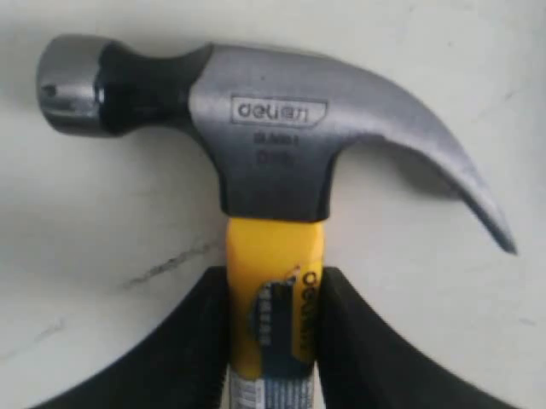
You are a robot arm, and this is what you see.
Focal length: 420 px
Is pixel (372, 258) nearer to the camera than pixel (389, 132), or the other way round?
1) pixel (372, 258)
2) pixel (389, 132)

2) pixel (389, 132)

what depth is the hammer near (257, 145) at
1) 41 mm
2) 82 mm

2) 82 mm

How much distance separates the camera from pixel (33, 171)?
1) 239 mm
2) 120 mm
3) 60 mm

2) 120 mm

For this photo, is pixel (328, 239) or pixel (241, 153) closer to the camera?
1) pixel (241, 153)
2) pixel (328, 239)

1) pixel (241, 153)

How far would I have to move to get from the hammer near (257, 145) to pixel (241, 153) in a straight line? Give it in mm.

4 mm

